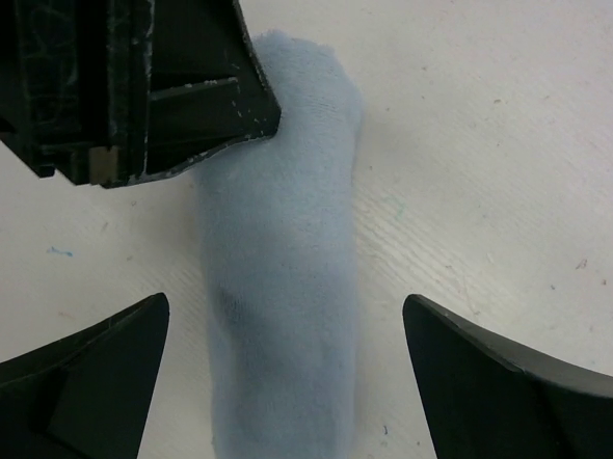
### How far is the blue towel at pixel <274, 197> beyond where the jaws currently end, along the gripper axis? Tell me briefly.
Around 4.3 centimetres forward.

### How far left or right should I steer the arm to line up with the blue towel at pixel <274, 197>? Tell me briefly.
Around 0.4 centimetres left.

